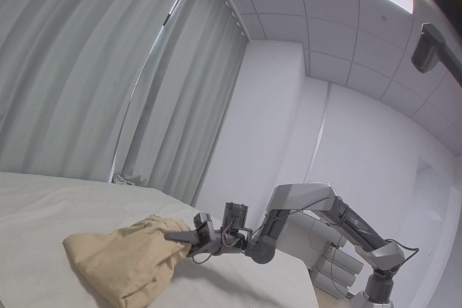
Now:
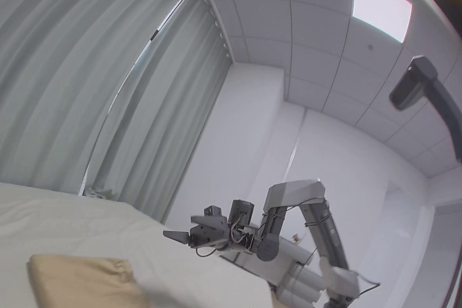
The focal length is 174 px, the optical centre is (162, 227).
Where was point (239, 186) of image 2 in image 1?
[267, 165]
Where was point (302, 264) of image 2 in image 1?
[336, 246]
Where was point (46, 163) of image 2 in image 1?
[74, 153]
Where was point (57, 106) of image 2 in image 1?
[79, 96]
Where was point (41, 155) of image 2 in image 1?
[69, 145]
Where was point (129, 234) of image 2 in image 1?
[163, 215]
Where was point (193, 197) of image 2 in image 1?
[222, 180]
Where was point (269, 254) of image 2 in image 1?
moved
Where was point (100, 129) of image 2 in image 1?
[124, 116]
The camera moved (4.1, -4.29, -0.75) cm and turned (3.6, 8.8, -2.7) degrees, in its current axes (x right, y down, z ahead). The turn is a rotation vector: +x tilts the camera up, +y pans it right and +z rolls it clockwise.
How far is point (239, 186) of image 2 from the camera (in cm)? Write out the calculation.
In image 1: (267, 165)
Lens distortion: too large to triangulate
Depth by eye ≈ 205.1 cm
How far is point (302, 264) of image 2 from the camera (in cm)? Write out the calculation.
In image 1: (336, 246)
Lens distortion: too large to triangulate
Depth by eye ≈ 196.9 cm
